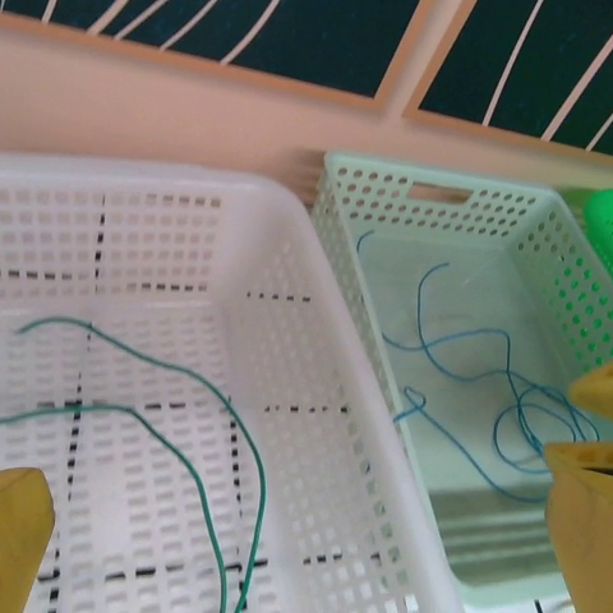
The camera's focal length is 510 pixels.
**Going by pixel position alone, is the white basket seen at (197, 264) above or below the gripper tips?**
The white basket seen at (197, 264) appears above the gripper tips in the frame.

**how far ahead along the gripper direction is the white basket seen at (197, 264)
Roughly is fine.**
Around 0.26m to go.

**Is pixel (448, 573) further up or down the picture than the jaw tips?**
Pixel (448, 573) is further down in the picture.

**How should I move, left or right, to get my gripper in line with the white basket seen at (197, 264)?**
My answer: left.

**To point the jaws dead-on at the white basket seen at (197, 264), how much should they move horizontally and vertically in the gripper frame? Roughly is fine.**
Move the gripper 0.07m to the left and 0.06m down.

